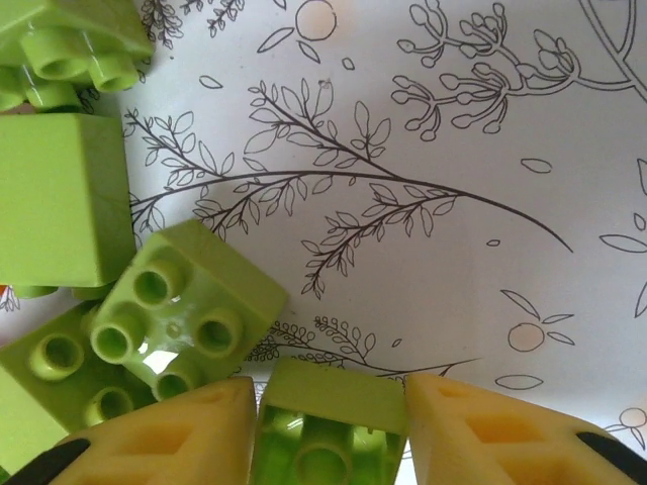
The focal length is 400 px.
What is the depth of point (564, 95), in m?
0.08
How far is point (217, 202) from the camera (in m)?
0.10
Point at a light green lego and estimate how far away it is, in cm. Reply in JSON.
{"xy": [334, 424], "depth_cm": 8.9}
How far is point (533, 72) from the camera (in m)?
0.08
